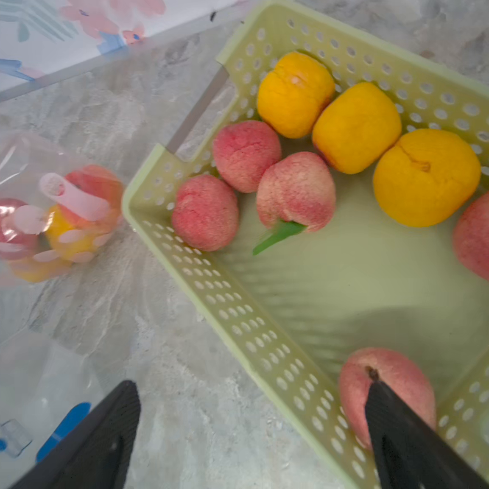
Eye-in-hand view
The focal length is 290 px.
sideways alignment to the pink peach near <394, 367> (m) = right 0.09
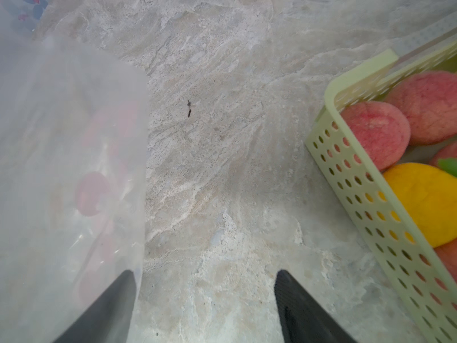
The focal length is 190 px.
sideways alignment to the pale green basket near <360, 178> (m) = right 0.13
